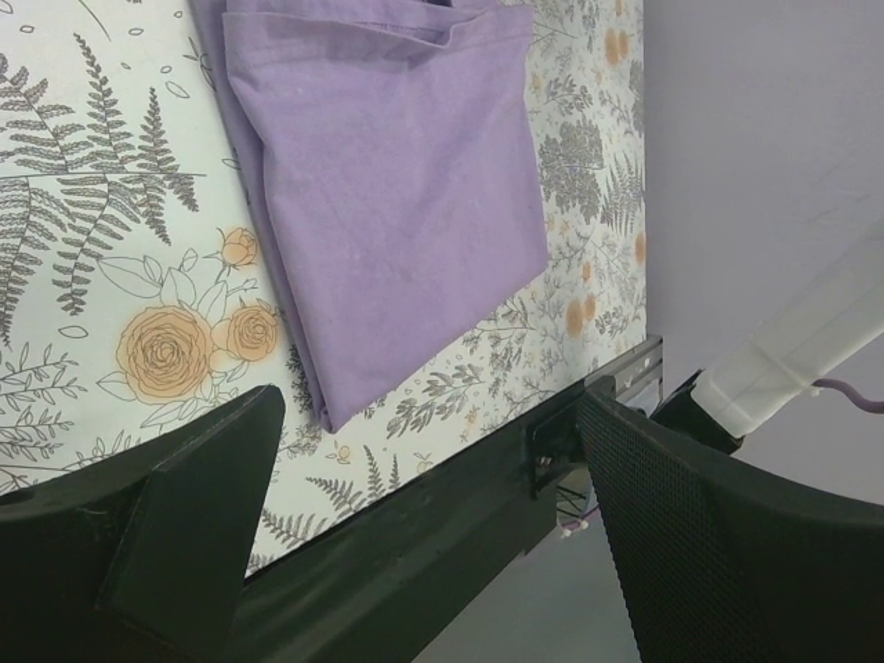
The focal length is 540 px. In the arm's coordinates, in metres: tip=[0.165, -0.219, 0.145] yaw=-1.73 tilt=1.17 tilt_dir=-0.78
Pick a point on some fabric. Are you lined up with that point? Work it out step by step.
Fabric: at (381, 137)
Where the gripper would land if lowered vertically: (177, 372)
Error right in the image ≈ 0.106 m
Error up in the image ≈ 0.122 m
Image right, in the arm's axes = (cos(yaw), sin(yaw)) = (cos(-1.73), sin(-1.73)) = (-0.159, -0.987)
Image up, in the arm's axes = (-sin(yaw), cos(yaw)) = (0.987, -0.159)
Move = error right × image right + error up × image up = 0.106 × (-0.159, -0.987) + 0.122 × (0.987, -0.159) = (0.104, -0.124) m
Target = tip + move = (0.165, -0.219) + (0.104, -0.124) = (0.269, -0.343) m
Distance to move = √(0.104² + (-0.124)²) = 0.162 m
Lined up (within 0.02 m)? 0.162 ≥ 0.02, so no
